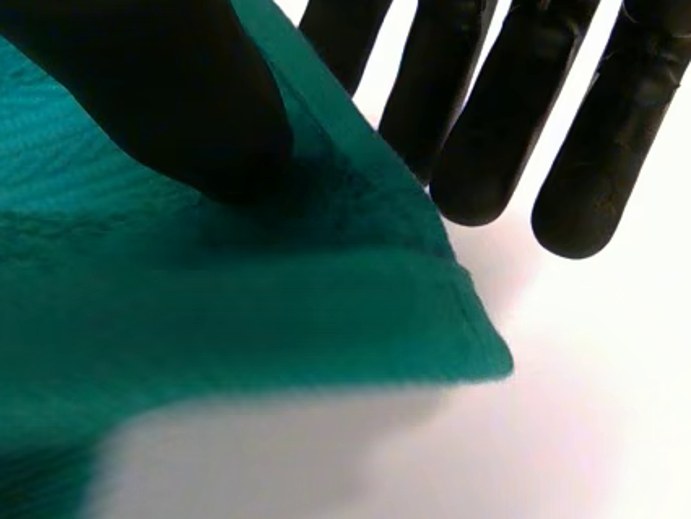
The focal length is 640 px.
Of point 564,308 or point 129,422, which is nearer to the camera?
point 129,422

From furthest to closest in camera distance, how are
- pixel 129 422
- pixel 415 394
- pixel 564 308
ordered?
1. pixel 564 308
2. pixel 415 394
3. pixel 129 422

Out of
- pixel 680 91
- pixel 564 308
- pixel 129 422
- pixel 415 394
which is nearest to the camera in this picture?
pixel 129 422

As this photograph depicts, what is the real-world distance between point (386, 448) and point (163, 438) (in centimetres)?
6.0

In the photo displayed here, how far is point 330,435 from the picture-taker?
0.175m

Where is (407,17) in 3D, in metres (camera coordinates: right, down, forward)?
(0.026, -0.103, 0.267)

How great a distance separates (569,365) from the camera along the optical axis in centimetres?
21.7

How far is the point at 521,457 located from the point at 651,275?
0.108 m

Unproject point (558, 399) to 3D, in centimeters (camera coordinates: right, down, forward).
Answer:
(7.0, 4.6, 20.9)

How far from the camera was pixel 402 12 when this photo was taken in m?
0.267

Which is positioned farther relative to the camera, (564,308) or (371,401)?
(564,308)

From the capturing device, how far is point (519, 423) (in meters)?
0.199

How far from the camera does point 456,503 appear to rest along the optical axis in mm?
179

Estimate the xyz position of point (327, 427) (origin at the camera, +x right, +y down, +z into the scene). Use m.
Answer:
(-0.005, 0.045, 0.175)

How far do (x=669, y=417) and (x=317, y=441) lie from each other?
0.133 m

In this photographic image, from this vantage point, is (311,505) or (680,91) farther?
(680,91)

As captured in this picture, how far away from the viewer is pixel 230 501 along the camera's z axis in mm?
158

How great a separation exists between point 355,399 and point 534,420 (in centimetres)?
6.1

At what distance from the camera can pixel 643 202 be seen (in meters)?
0.275

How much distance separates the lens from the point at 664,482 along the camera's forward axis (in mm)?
210

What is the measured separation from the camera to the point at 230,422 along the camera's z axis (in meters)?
0.166

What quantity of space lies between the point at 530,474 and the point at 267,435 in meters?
0.082

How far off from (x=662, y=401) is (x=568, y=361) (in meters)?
0.042
